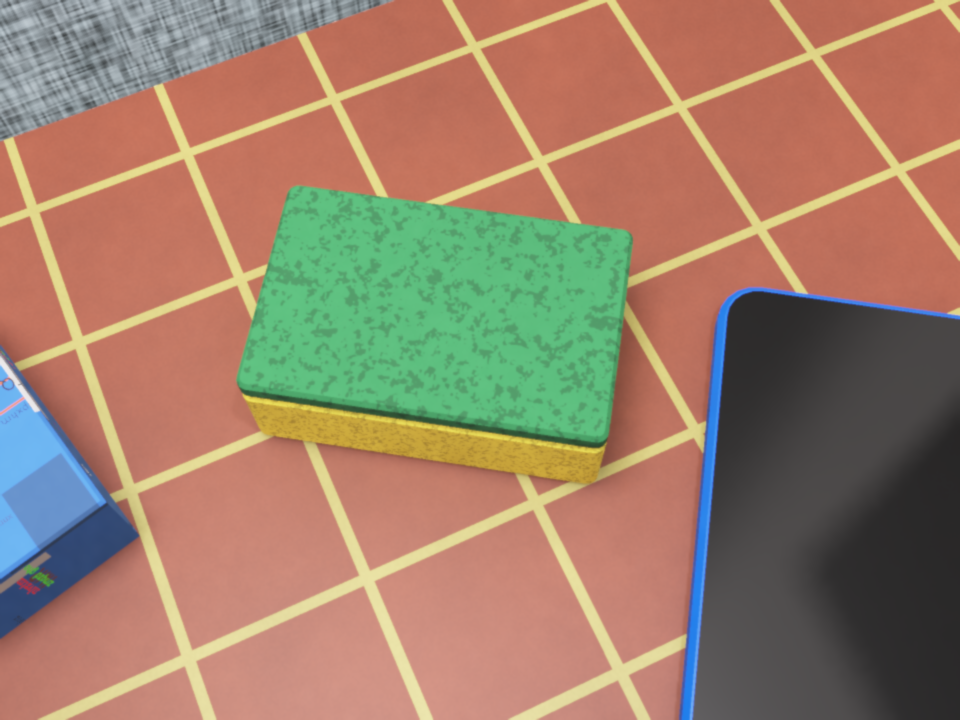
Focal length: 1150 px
The distance separating the sponge at column 439, row 333 and pixel column 837, row 692 is roughly 12 centimeters.
The distance separating pixel column 347, row 690 and pixel column 674, row 277 is roughly 14 centimeters.
The distance separating pixel column 134, row 48 and pixel column 853, row 359 is roughly 40 centimeters.
The distance separating pixel column 493, row 265 and pixel column 367, row 187 is roughly 6 centimeters.
In this image, the depth of the sponge at column 439, row 333 is roughly 27 centimeters.
In this image, the depth of pixel column 134, row 48 is roughly 55 centimeters.
Of pixel column 367, row 187 and pixel column 347, row 690, the one nearer the lens is pixel column 347, row 690.
From the look of it, pixel column 674, row 277 is 31 centimeters from the camera.
